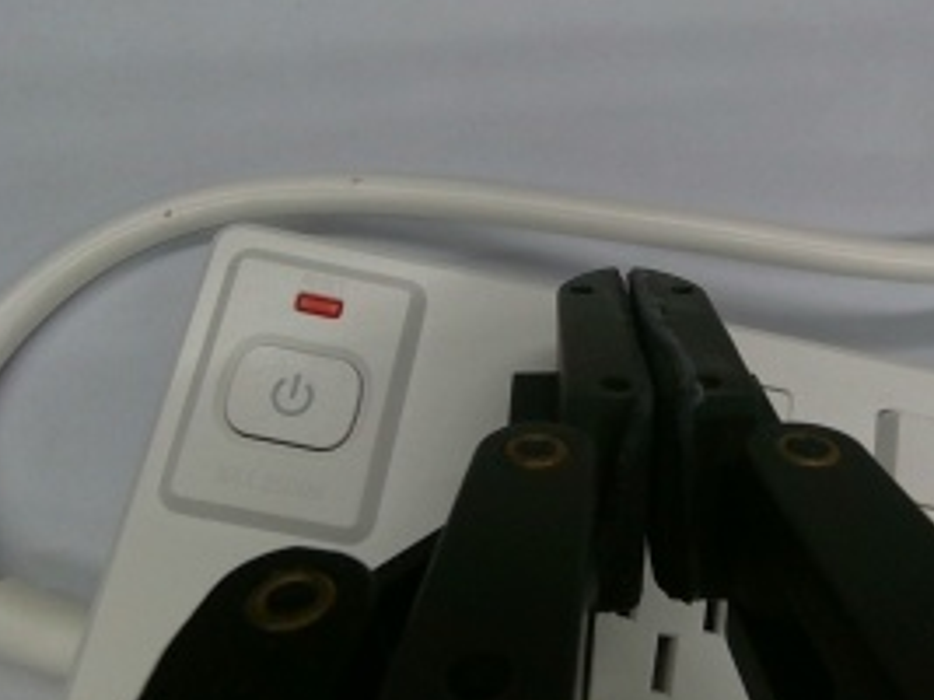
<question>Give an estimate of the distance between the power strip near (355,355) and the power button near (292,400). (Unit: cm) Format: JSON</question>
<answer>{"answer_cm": 1.1}</answer>
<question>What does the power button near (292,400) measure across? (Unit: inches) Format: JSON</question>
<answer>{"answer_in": 0.7}</answer>
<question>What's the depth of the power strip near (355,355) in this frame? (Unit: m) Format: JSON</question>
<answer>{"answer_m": 0.109}</answer>
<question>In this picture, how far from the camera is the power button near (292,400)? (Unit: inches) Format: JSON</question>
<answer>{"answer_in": 4.2}</answer>
